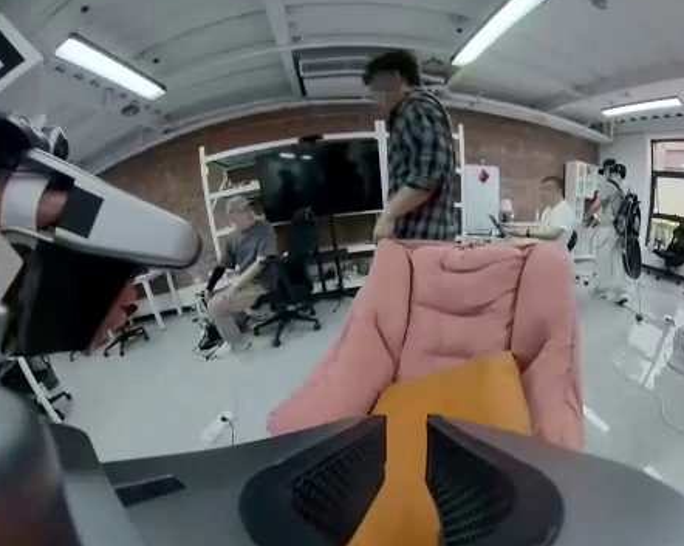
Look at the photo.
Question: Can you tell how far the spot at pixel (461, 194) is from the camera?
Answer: Looking through the camera, the spot at pixel (461, 194) is about 8 feet away.

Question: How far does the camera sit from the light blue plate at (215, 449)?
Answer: I can't spot any light blue plate.

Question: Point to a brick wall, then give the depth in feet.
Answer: (525, 152), 10 feet

